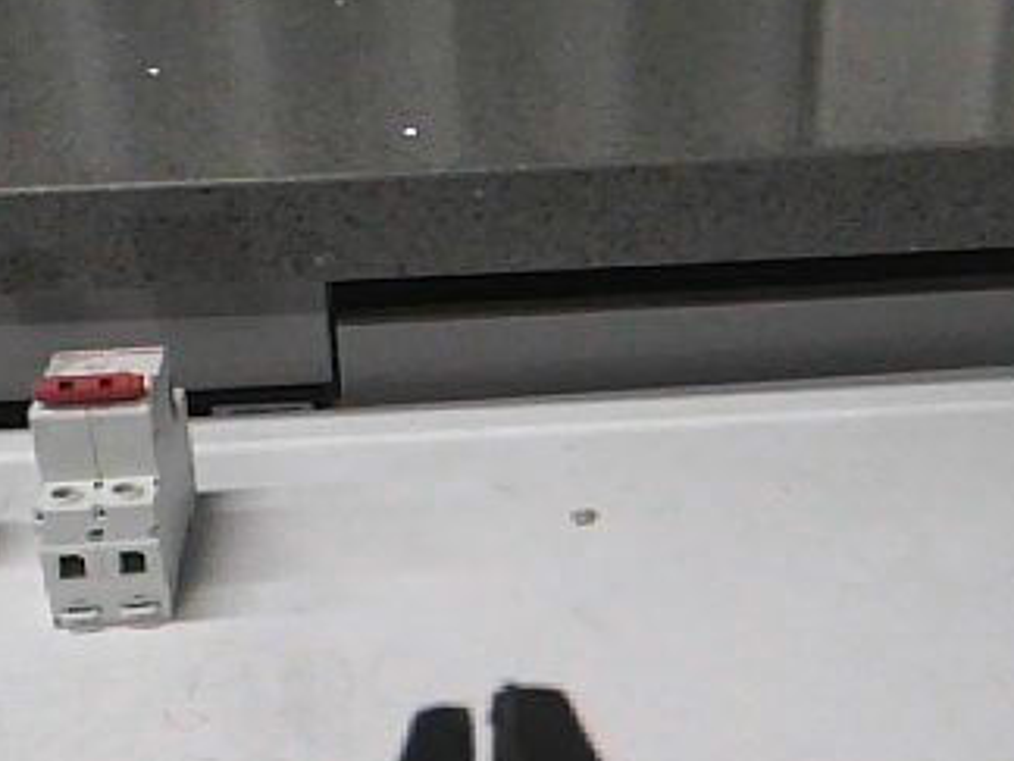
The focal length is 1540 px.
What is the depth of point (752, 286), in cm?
59.8
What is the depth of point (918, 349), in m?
0.601
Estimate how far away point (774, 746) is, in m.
0.403
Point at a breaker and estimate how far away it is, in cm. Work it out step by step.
Pixel: (114, 449)
Endpoints: (104, 352), (123, 624)
Apparent span = sqrt((123 - 104)**2 + (624 - 352)**2) = 273 px
Physical span ~ 8.2 cm
Depth = focal length * physical span / apparent span = 1540 * 8.2 / 273 = 46.3 cm
